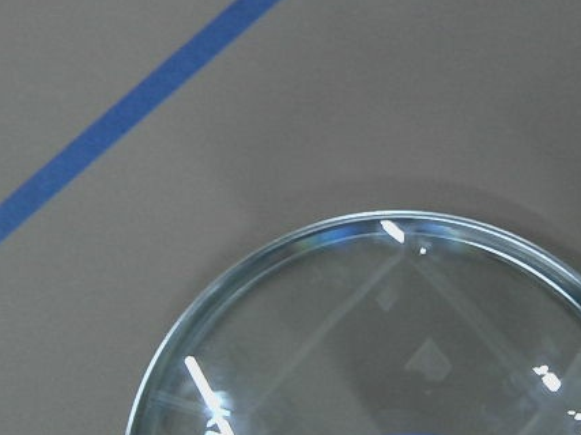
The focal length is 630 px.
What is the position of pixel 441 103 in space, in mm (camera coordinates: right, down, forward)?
(58, -43, 236)

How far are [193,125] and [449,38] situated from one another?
0.104 metres

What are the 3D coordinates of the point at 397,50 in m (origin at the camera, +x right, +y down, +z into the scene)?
(0.041, -0.064, 0.239)

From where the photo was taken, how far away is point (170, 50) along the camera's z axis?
251 mm

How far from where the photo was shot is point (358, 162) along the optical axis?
9.46 inches

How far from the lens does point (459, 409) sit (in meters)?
0.233

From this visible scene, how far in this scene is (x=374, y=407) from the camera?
237 millimetres

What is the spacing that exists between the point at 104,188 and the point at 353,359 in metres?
0.116

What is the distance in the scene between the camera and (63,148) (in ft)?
0.834

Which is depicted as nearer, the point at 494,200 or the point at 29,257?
the point at 494,200

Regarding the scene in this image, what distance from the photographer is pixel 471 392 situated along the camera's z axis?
232 mm

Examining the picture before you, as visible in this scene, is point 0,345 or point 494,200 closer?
point 494,200

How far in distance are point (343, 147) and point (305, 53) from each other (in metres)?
0.039

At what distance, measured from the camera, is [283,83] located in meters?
0.244

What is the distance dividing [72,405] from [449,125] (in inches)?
7.05

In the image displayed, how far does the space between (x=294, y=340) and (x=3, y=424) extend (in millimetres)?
116

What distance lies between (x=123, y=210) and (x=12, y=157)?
0.161 feet

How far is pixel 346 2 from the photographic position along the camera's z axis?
242 mm

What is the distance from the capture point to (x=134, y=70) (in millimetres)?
252

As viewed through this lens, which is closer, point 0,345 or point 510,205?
point 510,205

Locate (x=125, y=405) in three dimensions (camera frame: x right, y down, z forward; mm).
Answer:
(-62, 72, 248)
